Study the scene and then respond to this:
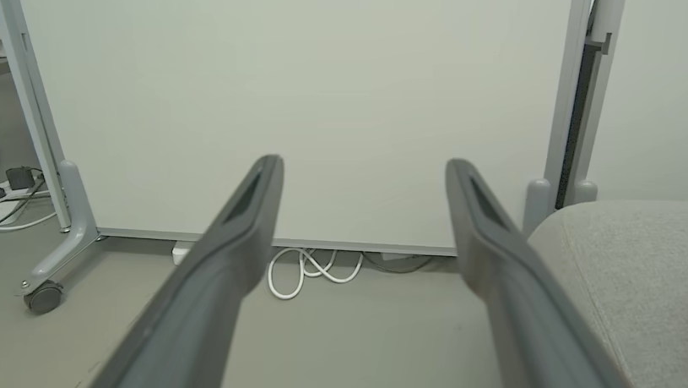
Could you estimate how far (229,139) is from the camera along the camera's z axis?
802mm

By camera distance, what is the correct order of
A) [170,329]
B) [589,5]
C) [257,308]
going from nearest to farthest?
[170,329] < [589,5] < [257,308]

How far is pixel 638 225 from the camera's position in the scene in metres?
0.407

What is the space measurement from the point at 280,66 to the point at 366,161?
0.759 feet

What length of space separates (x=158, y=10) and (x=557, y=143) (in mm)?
733

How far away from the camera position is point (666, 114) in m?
0.637

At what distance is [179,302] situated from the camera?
0.072 m

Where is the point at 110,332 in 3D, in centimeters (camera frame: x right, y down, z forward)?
(-42.8, 25.2, 80.3)

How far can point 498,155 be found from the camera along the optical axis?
0.727 m

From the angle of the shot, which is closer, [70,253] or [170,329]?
[170,329]

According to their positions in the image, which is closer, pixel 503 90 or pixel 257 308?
pixel 503 90

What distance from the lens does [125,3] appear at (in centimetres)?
70.2

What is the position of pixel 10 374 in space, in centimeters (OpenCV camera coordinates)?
(-55.8, 30.0, 73.1)

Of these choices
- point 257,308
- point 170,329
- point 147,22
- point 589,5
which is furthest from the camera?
point 257,308

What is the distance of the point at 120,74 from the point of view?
772mm

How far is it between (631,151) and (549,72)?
0.689 feet

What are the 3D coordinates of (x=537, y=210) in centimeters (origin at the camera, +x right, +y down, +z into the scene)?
(36.2, 3.2, 76.3)

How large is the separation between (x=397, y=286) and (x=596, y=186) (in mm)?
428

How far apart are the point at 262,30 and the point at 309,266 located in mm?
505

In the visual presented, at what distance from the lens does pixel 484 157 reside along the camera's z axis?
730mm

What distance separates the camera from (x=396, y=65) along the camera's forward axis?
67.6 centimetres

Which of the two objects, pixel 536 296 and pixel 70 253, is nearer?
pixel 536 296

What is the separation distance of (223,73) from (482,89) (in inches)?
18.00
